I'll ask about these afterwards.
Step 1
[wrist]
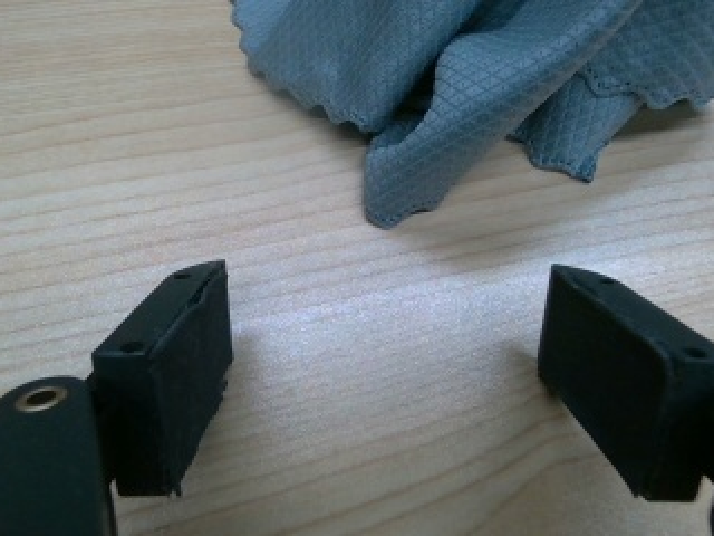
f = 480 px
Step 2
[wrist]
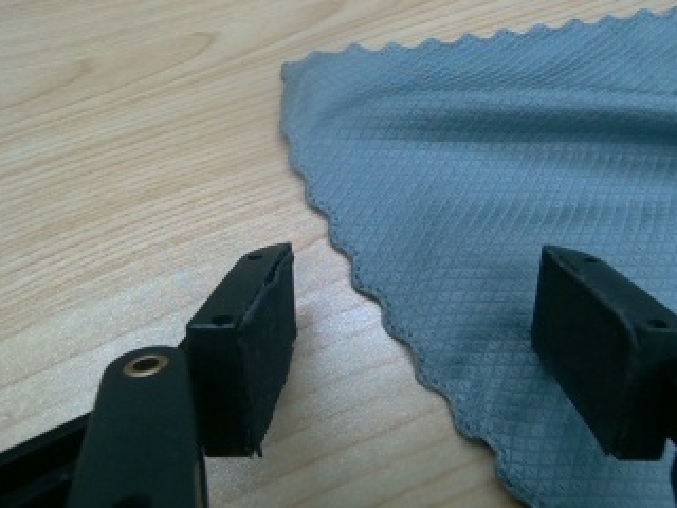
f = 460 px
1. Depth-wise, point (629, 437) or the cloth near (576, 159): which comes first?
Point (629, 437)
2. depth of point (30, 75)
0.160 m
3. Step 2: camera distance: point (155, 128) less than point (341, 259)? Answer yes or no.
No
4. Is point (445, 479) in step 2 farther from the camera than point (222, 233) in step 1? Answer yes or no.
No
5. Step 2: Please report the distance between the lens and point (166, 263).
0.120 m
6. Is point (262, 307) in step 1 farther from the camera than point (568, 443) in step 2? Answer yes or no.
Yes
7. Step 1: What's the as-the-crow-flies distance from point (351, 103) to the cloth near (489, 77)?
0.041 m
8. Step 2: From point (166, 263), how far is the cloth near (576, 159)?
0.118 m
